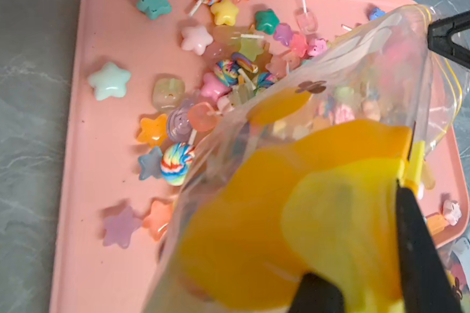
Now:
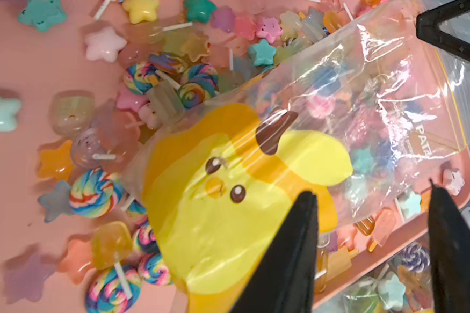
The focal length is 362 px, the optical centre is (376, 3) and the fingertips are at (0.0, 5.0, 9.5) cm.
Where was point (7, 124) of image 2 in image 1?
[120, 91]
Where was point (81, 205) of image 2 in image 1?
[169, 171]
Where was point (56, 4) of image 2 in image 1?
out of view
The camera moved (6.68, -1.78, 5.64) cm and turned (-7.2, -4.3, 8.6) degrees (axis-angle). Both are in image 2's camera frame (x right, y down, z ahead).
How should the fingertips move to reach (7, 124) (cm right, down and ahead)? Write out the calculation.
In image 1: (120, 91)
Lens distortion: small
With the camera's turn undone = (120, 91) rotated by (7.2, 4.3, -8.6) degrees = (176, 74)
Parallax in x = 176 - 7 = 169 px
Pixels from centre = 176 - 376 = -200 px
Depth = (focal length · move right - pixels from centre · move ahead) / parallax = (362 · 6.68 - (-200) · 5.64) / 169 = (2418.16 - (-1128)) / 169 = 3546.16 / 169 = 21.0 cm
Right of the camera ≈ -21.5 cm
Down from the camera ≈ 6.6 cm
Offset = (right, down, depth) - fingertips = (-21.5, 6.6, 21.0) - (0.0, 5.0, 9.5) = (-21.5, 1.6, 11.5) cm
Between the fingers? no
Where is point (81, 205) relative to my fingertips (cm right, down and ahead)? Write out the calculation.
In image 1: (169, 171)
Lens distortion: small
With the camera's turn undone = (169, 171) rotated by (7.2, 4.3, -8.6) degrees = (234, 138)
Parallax in x = 234 - 81 = 153 px
Pixels from centre = 234 - 376 = -142 px
Depth = (focal length · move right - pixels from centre · move ahead) / parallax = (362 · 6.68 - (-142) · 5.64) / 153 = (2418.16 - (-800.88)) / 153 = 3219.04 / 153 = 21.0 cm
Right of the camera ≈ -17.1 cm
Down from the camera ≈ 11.0 cm
Offset = (right, down, depth) - fingertips = (-17.1, 11.0, 21.0) - (0.0, 5.0, 9.5) = (-17.1, 6.0, 11.5) cm
Between the fingers? no
